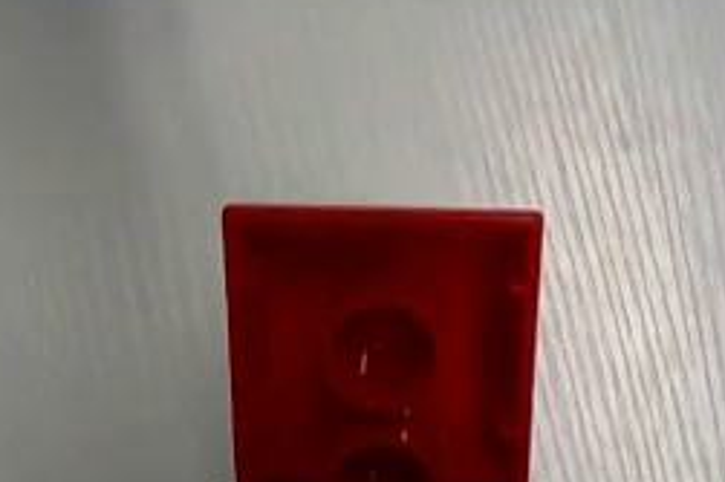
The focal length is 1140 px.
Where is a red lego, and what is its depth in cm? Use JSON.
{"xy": [382, 443], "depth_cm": 12.7}
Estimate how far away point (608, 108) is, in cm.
25.2
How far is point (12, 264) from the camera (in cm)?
25.2
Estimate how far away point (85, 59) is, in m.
0.251
